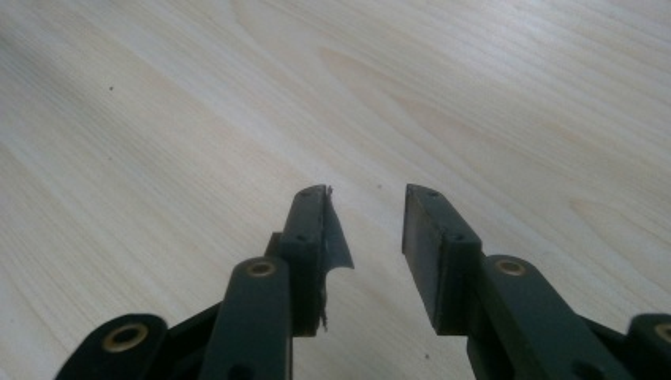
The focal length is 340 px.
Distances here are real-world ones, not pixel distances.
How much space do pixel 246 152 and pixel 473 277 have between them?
0.13 meters

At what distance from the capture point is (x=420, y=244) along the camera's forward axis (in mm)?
91

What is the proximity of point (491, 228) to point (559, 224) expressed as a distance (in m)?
0.03

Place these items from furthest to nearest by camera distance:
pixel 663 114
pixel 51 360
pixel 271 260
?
pixel 663 114
pixel 51 360
pixel 271 260

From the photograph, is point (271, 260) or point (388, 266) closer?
point (271, 260)

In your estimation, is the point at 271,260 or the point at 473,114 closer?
the point at 271,260

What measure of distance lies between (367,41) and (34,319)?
20.7 centimetres

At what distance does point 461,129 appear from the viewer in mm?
169

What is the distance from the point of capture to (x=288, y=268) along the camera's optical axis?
7.2 cm

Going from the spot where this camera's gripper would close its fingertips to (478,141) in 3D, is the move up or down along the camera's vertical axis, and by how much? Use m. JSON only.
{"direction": "up", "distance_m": 0.032}

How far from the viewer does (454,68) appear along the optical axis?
0.18 meters

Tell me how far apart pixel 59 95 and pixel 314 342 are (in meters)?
0.19

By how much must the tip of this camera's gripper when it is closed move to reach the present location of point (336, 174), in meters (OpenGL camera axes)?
(-0.008, 0.016, -0.051)

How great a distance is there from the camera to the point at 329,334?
0.14m

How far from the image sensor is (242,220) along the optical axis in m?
0.16

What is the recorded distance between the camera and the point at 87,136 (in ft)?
0.58

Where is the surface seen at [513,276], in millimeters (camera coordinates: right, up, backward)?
(36, -17, -68)

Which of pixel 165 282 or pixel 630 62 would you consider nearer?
pixel 165 282

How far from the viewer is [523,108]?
0.17 metres

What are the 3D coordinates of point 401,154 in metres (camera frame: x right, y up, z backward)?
(0.032, 0.018, -0.166)

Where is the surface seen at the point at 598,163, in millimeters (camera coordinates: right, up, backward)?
(123, 13, -159)

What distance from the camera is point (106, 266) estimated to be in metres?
0.15

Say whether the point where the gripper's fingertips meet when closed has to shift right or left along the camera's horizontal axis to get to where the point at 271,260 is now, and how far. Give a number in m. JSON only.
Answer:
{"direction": "left", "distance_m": 0.023}

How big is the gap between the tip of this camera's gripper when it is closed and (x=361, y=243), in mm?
42

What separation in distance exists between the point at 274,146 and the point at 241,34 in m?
0.08

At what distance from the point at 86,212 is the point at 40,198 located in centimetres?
2.7

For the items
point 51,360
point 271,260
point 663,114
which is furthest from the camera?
point 663,114
